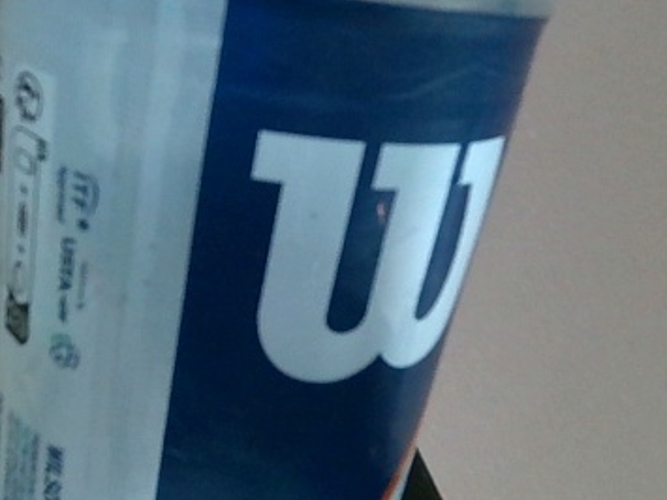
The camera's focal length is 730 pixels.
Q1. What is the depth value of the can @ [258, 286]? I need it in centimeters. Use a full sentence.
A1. The camera's distance to the can @ [258, 286] comes out to 8.9 cm.

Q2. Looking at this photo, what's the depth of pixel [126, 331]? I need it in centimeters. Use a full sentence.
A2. The depth at pixel [126, 331] is 9.0 cm.

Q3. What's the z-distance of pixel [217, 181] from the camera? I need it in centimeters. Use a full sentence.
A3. The distance from the camera to pixel [217, 181] is 8.3 cm.

